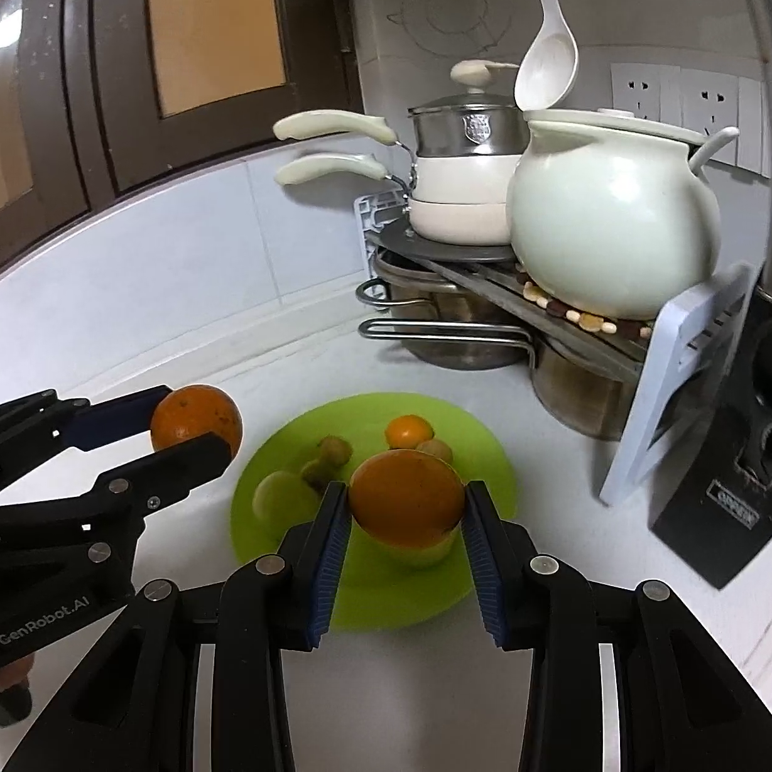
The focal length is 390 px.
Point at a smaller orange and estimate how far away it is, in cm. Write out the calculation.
Position in the image: (408, 430)
Endpoints: (385, 431), (433, 431)
Apparent size = 433 - 385 = 48 px
True size ≈ 3.9 cm
Depth = focal length * true size / apparent size = 390 * 3.9 / 48 = 31.7 cm
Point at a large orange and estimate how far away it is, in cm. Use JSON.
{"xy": [405, 495], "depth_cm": 10.4}
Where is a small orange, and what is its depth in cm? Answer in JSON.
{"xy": [192, 410], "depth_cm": 13.7}
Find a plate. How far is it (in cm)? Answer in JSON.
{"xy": [380, 592], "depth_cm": 22.3}
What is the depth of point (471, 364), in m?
0.40
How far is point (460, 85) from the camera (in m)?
0.30
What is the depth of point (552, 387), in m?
0.33
